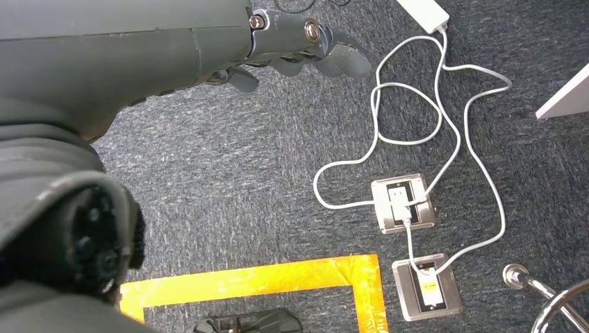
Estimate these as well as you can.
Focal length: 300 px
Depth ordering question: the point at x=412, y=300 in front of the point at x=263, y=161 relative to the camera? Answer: yes
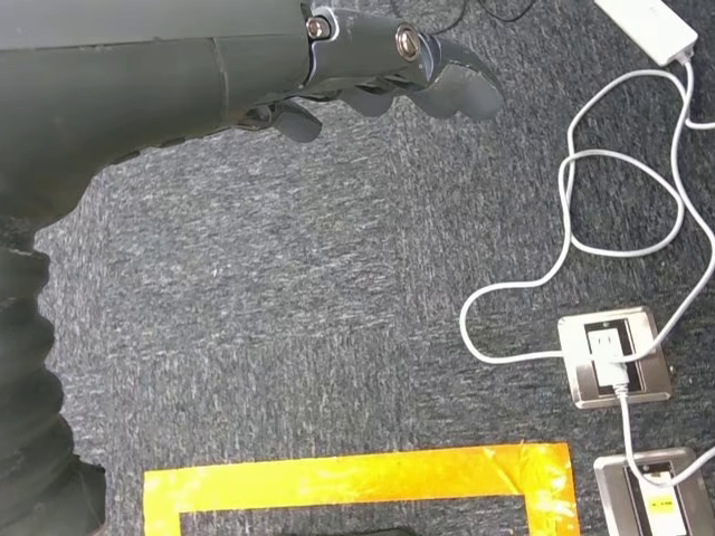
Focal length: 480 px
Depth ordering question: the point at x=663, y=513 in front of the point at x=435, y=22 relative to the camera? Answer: yes
